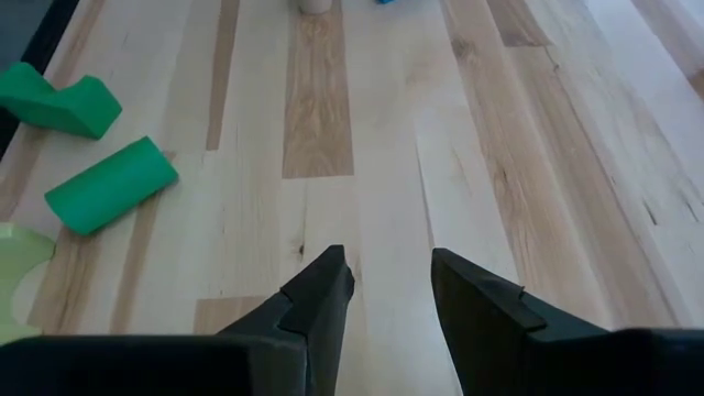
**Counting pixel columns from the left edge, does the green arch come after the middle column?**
no

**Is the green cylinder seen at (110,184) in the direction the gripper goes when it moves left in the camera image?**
yes

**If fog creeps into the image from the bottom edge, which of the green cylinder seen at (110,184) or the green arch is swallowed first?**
the green cylinder

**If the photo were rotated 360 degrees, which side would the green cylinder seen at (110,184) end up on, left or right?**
left

